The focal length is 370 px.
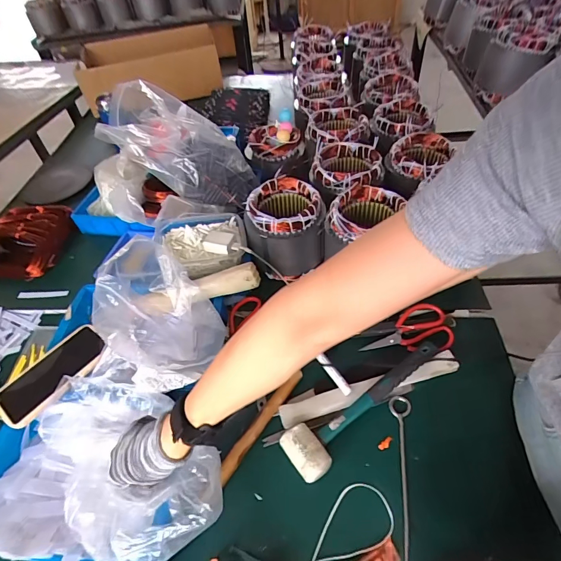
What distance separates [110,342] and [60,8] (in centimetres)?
165.8

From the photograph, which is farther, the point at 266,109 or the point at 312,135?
the point at 266,109

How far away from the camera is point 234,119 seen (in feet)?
3.853

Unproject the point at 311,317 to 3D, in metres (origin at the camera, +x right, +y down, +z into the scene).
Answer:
(0.027, 0.033, 0.329)

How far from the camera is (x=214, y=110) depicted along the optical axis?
1.163 metres

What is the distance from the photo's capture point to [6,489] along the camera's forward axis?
488 mm

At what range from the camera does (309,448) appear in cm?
51.7

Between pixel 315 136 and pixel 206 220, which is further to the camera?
pixel 315 136

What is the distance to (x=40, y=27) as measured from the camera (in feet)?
5.290

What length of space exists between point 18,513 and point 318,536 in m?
0.382

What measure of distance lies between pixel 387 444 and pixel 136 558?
0.354m

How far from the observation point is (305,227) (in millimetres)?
672

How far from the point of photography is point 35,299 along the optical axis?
776 mm

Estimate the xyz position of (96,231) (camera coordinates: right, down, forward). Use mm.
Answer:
(-437, -117, 883)

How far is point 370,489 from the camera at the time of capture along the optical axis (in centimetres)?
51.9

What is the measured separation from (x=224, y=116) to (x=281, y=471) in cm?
102.1

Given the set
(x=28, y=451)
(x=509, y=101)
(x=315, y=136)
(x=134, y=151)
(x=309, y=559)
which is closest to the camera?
(x=509, y=101)

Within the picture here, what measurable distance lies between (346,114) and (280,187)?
0.348 metres

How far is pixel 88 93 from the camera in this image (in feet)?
3.989

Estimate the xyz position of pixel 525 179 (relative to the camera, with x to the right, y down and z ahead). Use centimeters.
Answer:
(13.8, -5.7, 20.9)

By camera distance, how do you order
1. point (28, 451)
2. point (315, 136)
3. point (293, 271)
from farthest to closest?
point (315, 136), point (293, 271), point (28, 451)

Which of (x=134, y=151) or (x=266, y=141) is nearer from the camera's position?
(x=134, y=151)

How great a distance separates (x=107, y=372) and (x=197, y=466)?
20.2 centimetres
